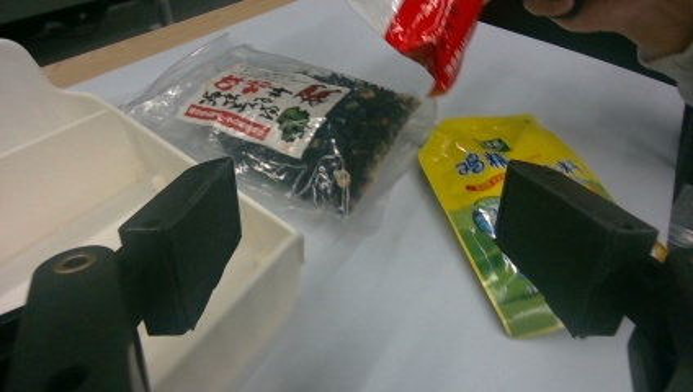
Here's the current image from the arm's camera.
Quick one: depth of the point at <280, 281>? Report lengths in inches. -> About 7.0 in from the camera.
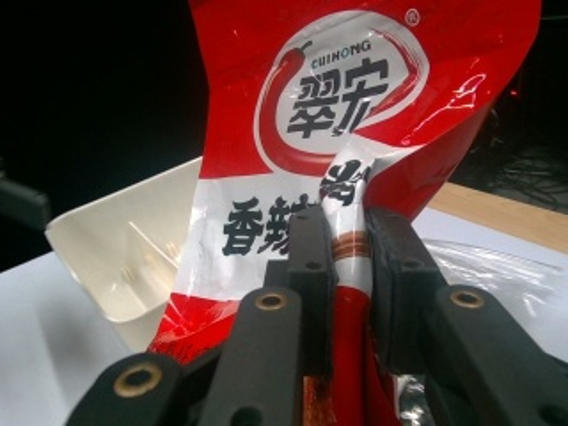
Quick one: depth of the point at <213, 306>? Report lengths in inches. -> About 6.6 in from the camera.
